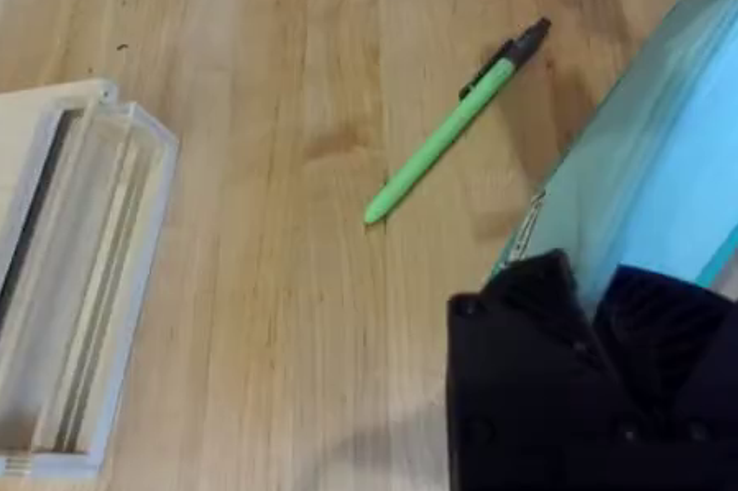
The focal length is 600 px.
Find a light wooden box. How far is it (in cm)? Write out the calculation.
Pixel: (46, 161)
Opposite edges: (45, 87), (45, 475)
Span in the image = 475 - 87 = 388 px
Real span ≈ 18.8 cm
Distance from the camera = focal length · real span / span in the image = 600 · 18.8 / 388 = 29.1 cm
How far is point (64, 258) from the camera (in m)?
0.300
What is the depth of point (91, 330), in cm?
30.0
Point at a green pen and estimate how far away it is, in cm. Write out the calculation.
Pixel: (516, 50)
Opposite edges: (365, 217), (546, 18)
Span in the image = √((546 - 365)² + (217 - 18)²) = 269 px
Real span ≈ 14.7 cm
Distance from the camera = focal length · real span / span in the image = 600 · 14.7 / 269 = 32.8 cm
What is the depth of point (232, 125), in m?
0.351
